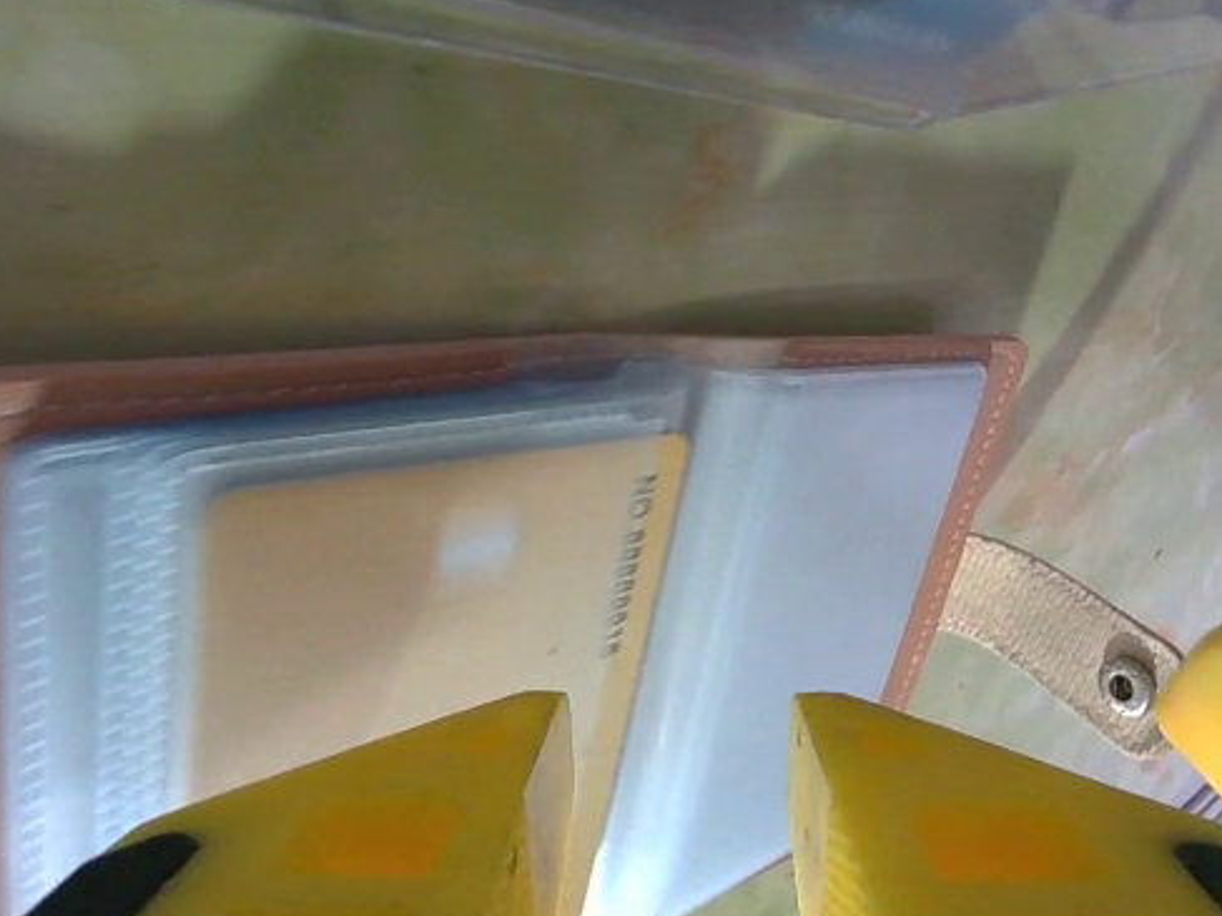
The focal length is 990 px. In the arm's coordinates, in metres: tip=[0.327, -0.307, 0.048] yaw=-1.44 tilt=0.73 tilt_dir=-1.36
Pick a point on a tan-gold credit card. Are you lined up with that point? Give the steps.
Tan-gold credit card: pixel (430, 598)
Going straight down, the gripper lands at: (555, 575)
Gap right in the picture ≈ -0.015 m
Gap up in the picture ≈ 0.004 m
Picture right, in the arm's axes = (cos(yaw), sin(yaw)) = (cos(-1.44), sin(-1.44)) = (0.130, -0.991)
Picture up, in the arm's axes = (-sin(yaw), cos(yaw)) = (0.991, 0.130)
Move = gap right × picture right + gap up × picture up = -0.015 × (0.130, -0.991) + 0.004 × (0.991, 0.130) = (0.002, 0.015) m
Target = tip + move = (0.327, -0.307) + (0.002, 0.015) = (0.329, -0.292) m
Distance to move = √(0.002² + 0.015²) = 0.015 m
Lined up (within 0.02 m)? 0.015 < 0.02, so yes
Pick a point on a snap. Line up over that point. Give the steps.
Snap: pixel (1127, 683)
Going straight down, the gripper lands at: (555, 575)
Gap right in the picture ≈ 0.093 m
Gap up in the picture ≈ -0.052 m
Picture right, in the arm's axes = (cos(yaw), sin(yaw)) = (cos(-1.44), sin(-1.44)) = (0.130, -0.991)
Picture up, in the arm's axes = (-sin(yaw), cos(yaw)) = (0.991, 0.130)
Move = gap right × picture right + gap up × picture up = 0.093 × (0.130, -0.991) + (-0.052) × (0.991, 0.130) = (-0.039, -0.099) m
Target = tip + move = (0.327, -0.307) + (-0.039, -0.099) = (0.288, -0.406) m
Distance to move = √((-0.039)² + (-0.099)²) = 0.106 m
Lined up already (within 0.02 m)? 0.106 ≥ 0.02, so no
